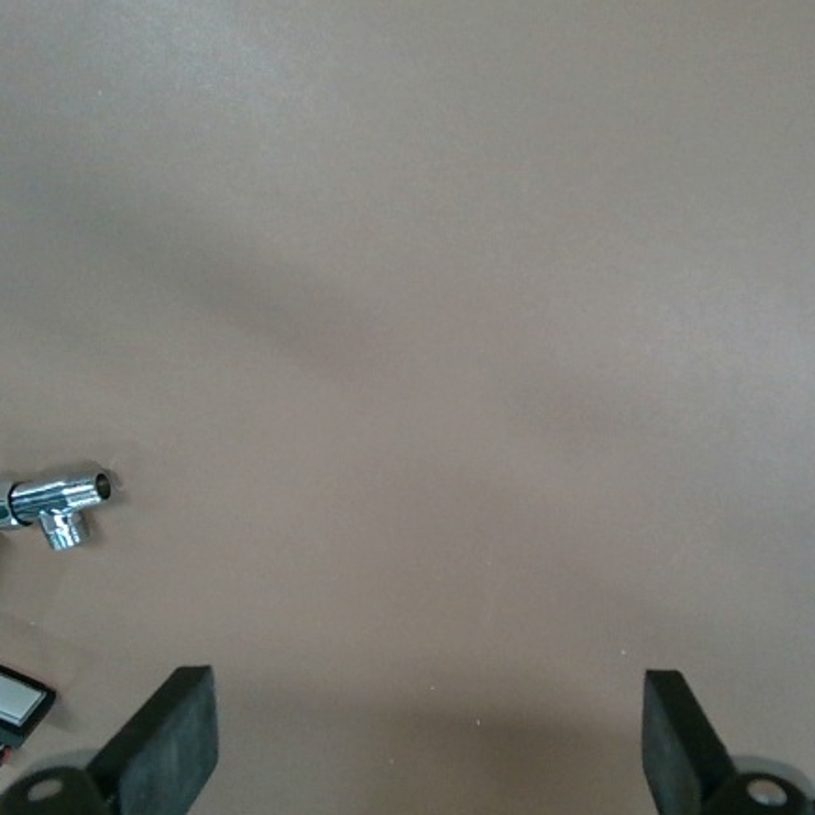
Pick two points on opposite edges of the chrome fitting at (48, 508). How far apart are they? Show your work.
True span ≈ 3.7 cm
Opposite edges: (46, 481), (53, 548)
Span in the image = √((53 - 46)² + (548 - 481)²) = 67 px
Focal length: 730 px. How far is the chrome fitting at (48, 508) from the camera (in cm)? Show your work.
Distance = focal length × true span / span in the image = 730 × 3.7 / 67 = 40.3 cm
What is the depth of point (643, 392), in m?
0.38
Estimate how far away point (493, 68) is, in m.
0.34
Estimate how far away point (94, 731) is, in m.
0.43
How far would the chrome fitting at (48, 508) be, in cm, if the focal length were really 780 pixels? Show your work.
Distance = focal length × true span / span in the image = 780 × 3.7 / 67 = 43.1 cm
